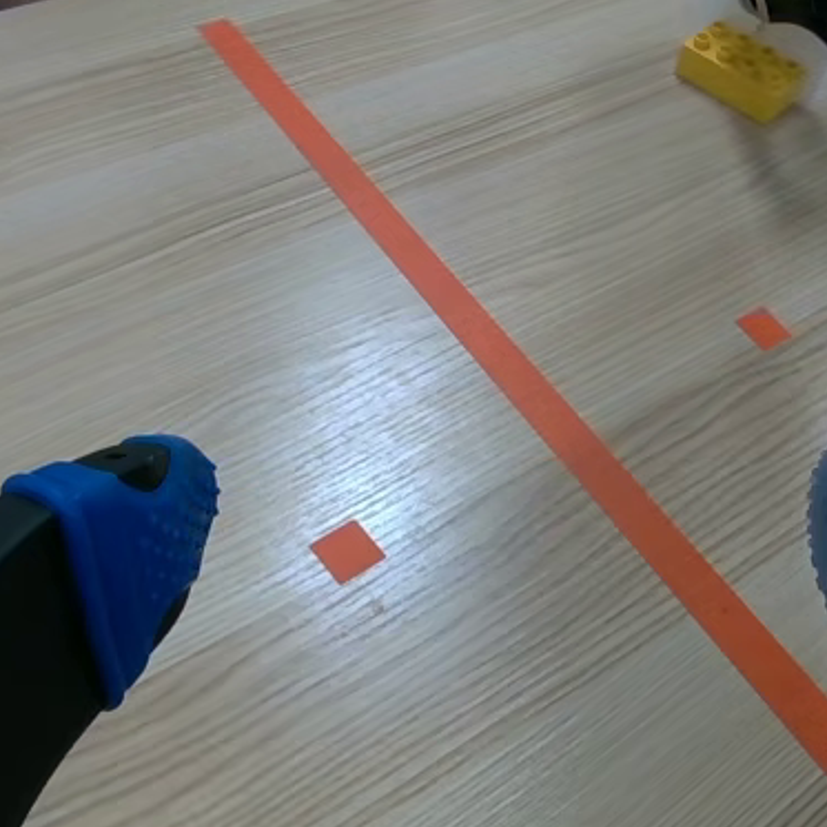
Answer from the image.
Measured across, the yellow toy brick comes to 3.9 centimeters.
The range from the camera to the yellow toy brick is 48.1 centimeters.
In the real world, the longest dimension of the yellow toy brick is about 6.8 centimeters.
